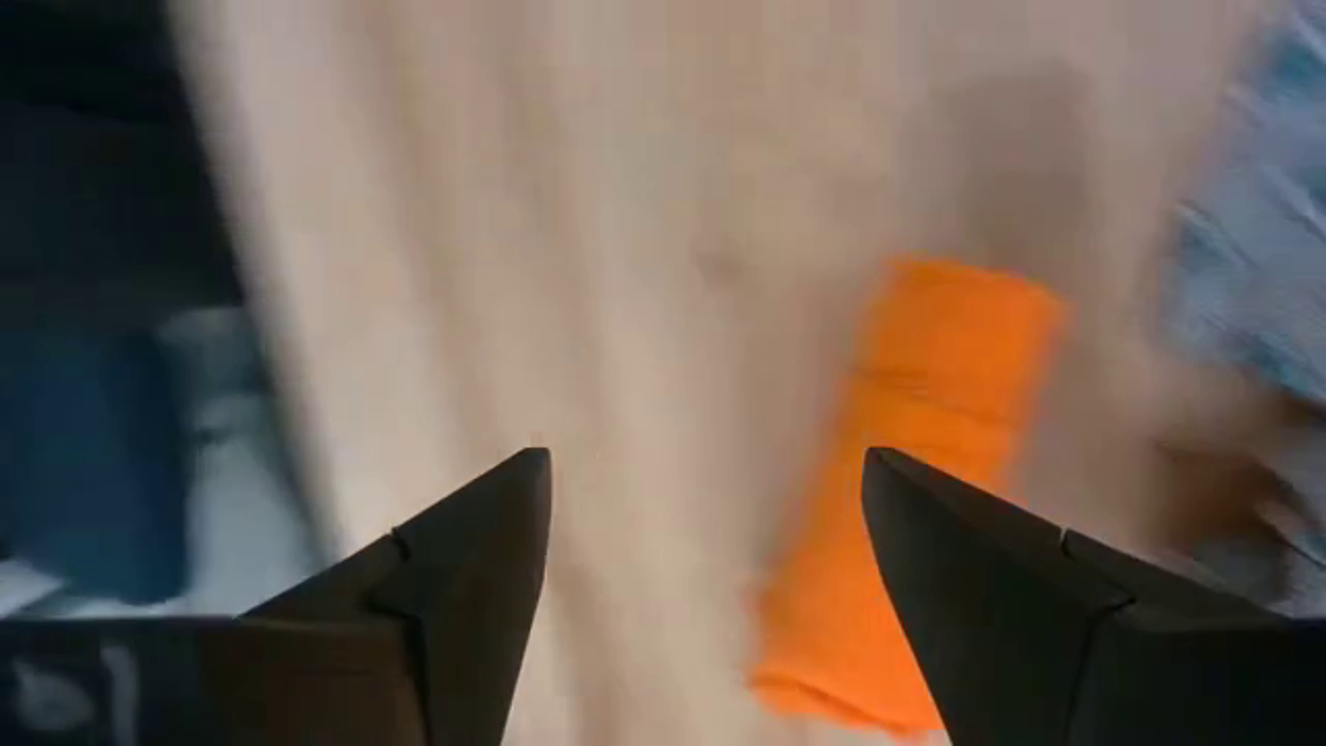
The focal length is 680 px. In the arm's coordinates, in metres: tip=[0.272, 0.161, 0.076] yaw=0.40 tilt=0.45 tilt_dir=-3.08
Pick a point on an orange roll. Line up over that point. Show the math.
Orange roll: pixel (943, 390)
Spot straight below the gripper: (853, 354)
Gap right in the picture ≈ 0.029 m
Gap up in the picture ≈ 0.001 m
Picture right, in the arm's axes = (cos(yaw), sin(yaw)) = (cos(0.40), sin(0.40)) = (0.921, 0.389)
Picture up, in the arm's axes = (-sin(yaw), cos(yaw)) = (-0.389, 0.921)
Move = gap right · picture right + gap up · picture up = 0.029 · (0.921, 0.389) + 0.001 · (-0.389, 0.921) = (0.026, 0.012) m
New position = tip + move = (0.272, 0.161) + (0.026, 0.012) = (0.298, 0.173) m
Length of the move = √(0.026² + 0.012²) = 0.029 m
Already lined up (within 0.02 m)? 0.029 ≥ 0.02, so no
